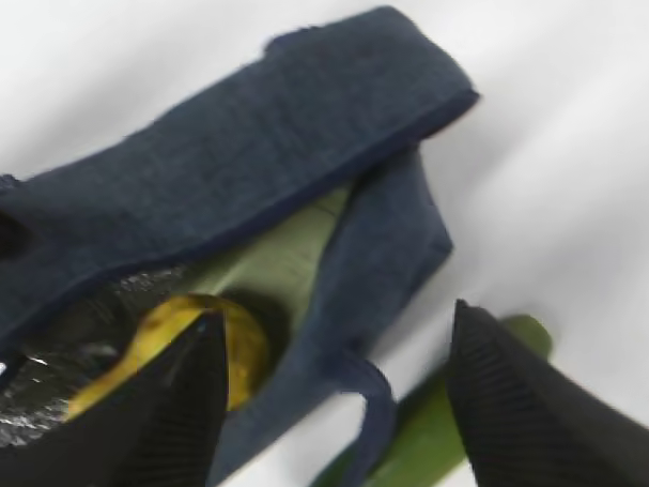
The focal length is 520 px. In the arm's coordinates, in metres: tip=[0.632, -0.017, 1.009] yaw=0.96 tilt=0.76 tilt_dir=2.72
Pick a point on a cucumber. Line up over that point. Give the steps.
Cucumber: at (428, 439)
Going straight down, the gripper lands at: (395, 386)
Gap right in the picture ≈ 0.018 m
Gap up in the picture ≈ -0.028 m
Picture right, in the arm's axes = (cos(yaw), sin(yaw)) = (cos(0.96), sin(0.96)) = (0.574, 0.819)
Picture up, in the arm's axes = (-sin(yaw), cos(yaw)) = (-0.819, 0.574)
Move = gap right × picture right + gap up × picture up = 0.018 × (0.574, 0.819) + (-0.028) × (-0.819, 0.574) = (0.033, -0.001) m
Target = tip + move = (0.632, -0.017) + (0.033, -0.001) = (0.665, -0.018) m
Distance to move = √(0.033² + (-0.001)²) = 0.033 m
Already lined up (within 0.02 m)? 0.033 ≥ 0.02, so no
